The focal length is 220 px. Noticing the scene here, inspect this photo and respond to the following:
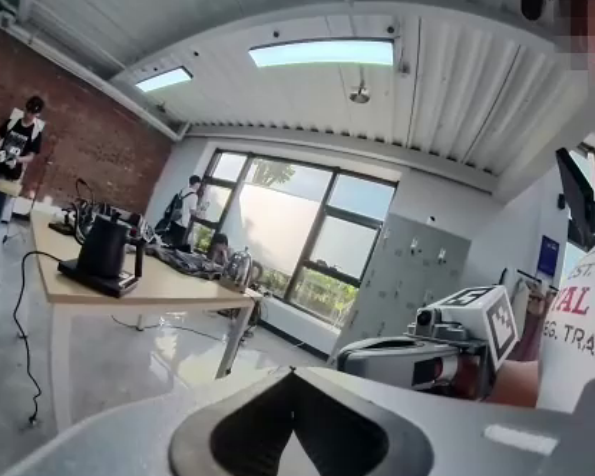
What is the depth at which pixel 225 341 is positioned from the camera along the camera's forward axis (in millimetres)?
1954

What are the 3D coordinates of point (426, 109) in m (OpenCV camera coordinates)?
(1.297, -1.324, 1.895)

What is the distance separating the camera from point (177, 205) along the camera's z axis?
3242 mm

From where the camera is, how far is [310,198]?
10.928 feet

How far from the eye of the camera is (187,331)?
180.2 centimetres

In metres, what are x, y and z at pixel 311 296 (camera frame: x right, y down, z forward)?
(0.208, 0.820, 2.978)

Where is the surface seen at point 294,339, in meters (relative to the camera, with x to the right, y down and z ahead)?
(-0.031, 1.338, 2.665)

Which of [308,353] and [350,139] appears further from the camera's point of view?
[350,139]

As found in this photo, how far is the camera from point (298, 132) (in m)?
3.186

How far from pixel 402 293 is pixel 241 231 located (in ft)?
8.700

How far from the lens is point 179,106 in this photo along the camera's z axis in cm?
350.3

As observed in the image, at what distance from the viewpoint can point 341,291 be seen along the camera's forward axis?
9.376 feet

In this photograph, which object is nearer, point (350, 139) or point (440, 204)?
point (440, 204)

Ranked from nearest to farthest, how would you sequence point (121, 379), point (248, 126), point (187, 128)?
point (121, 379)
point (248, 126)
point (187, 128)

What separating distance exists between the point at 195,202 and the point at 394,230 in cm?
305.4

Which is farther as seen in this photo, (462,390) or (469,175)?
(469,175)

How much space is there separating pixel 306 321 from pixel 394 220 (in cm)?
165.2

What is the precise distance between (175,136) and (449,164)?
4820 millimetres

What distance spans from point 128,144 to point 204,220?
214.6 centimetres

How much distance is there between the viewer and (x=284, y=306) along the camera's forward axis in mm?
2851

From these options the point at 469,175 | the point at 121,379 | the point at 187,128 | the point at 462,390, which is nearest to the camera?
the point at 462,390

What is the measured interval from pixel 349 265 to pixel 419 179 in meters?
1.462

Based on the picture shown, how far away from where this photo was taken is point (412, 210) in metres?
2.540
